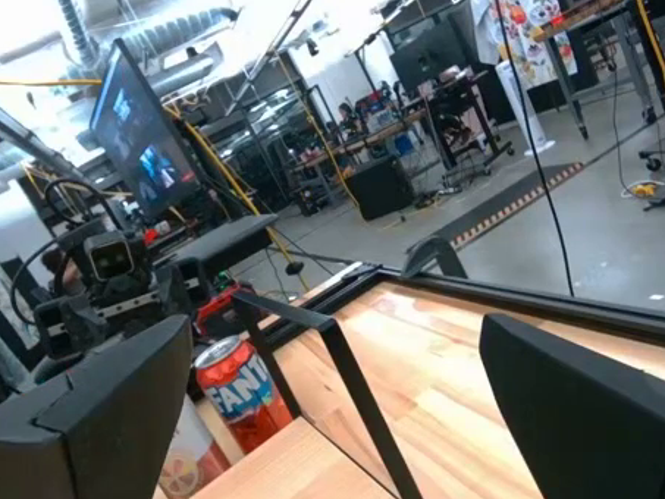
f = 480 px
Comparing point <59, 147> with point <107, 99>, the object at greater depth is point <59, 147>.
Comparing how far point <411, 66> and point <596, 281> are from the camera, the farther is point <411, 66>.
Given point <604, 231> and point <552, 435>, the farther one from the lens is point <604, 231>.
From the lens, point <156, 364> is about 0.08 meters away.
